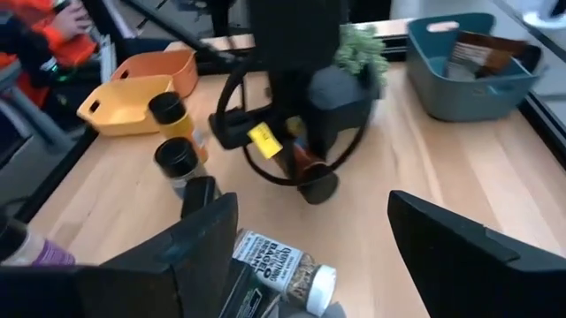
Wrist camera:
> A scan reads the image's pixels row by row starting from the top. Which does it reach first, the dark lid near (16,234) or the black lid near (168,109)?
The black lid
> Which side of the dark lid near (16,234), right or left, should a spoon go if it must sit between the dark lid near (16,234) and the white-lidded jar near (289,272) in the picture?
Right
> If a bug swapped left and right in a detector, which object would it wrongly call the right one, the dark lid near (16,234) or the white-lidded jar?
The dark lid
